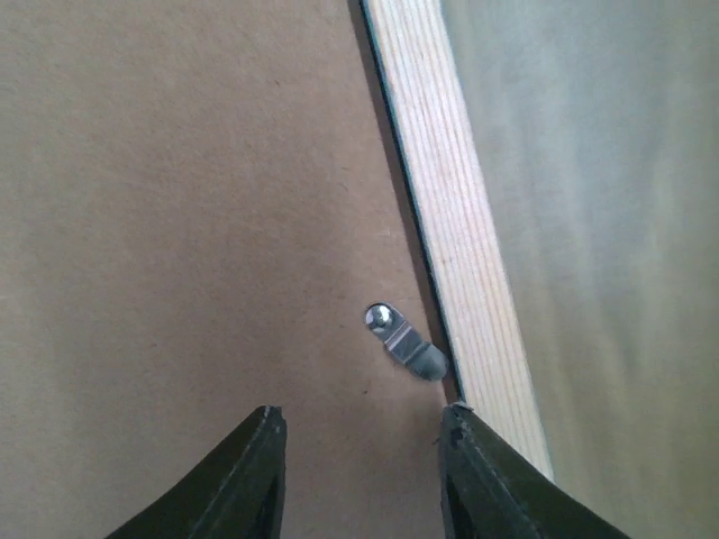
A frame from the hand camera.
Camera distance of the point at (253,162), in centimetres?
Around 11.0cm.
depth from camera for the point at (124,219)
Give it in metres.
Around 0.115m.
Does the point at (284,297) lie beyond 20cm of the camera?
No.
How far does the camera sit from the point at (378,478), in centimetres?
Around 11.6cm.
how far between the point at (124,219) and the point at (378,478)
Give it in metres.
Around 0.096m.
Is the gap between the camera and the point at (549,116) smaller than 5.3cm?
No.
